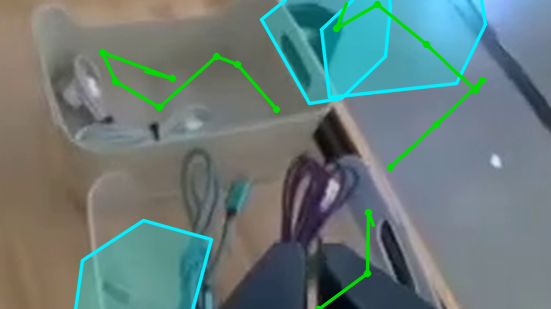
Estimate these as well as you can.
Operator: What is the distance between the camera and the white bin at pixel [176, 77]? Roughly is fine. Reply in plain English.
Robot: Somewhere near 56 cm.
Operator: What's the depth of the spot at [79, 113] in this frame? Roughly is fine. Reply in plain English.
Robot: Somewhere near 52 cm.
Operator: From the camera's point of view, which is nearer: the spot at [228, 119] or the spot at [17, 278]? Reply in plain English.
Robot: The spot at [17, 278].
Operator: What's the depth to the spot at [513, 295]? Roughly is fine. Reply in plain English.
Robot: The camera is 163 cm from the spot at [513, 295].
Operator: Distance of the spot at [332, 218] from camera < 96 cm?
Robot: yes
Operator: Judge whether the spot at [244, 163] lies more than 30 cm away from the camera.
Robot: yes
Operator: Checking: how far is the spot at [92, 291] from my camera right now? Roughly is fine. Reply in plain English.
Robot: About 44 cm from the camera.
